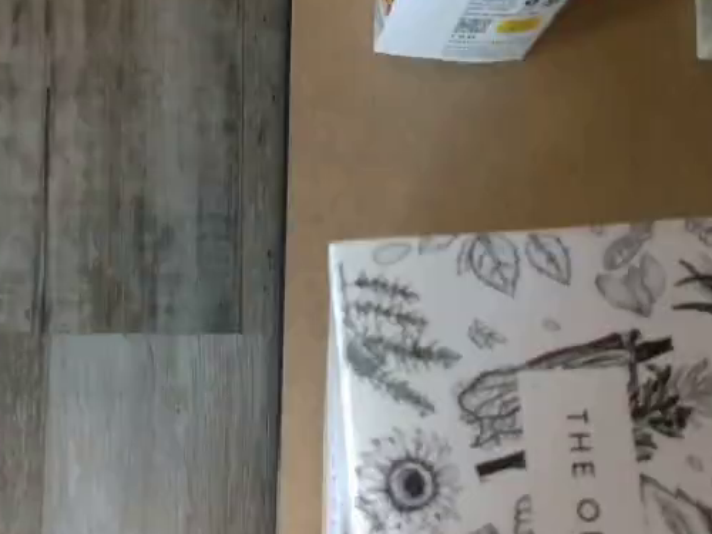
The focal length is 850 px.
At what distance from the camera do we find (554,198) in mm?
328

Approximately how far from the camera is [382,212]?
0.32 metres

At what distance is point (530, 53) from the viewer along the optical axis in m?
0.34

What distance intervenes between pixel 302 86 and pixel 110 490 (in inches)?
7.38

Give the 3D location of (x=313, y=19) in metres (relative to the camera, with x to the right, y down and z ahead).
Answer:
(-0.016, -0.095, 0.330)

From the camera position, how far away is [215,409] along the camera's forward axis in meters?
0.37

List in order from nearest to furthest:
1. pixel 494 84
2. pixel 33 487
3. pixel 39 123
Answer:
1. pixel 494 84
2. pixel 33 487
3. pixel 39 123

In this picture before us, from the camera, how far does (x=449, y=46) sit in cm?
31.6

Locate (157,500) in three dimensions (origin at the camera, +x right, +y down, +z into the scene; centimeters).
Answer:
(-8.5, 9.9, 36.5)

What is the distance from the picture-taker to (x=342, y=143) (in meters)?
0.32

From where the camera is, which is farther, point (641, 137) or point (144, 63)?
point (144, 63)

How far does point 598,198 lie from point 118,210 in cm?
20.5

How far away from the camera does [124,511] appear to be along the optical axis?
36.2 centimetres

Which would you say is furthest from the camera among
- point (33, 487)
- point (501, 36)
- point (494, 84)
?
point (33, 487)

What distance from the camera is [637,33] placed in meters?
0.34

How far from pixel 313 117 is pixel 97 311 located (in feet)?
0.44

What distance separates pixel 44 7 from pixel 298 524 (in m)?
0.26

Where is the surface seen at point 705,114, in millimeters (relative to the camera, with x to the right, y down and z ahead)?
(135, -59, 339)

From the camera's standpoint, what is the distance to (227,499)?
1.209 feet

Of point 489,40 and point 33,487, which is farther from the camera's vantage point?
point 33,487

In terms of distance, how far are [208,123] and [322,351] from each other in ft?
0.46

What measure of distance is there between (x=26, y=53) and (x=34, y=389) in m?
0.15

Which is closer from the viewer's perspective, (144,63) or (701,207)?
(701,207)
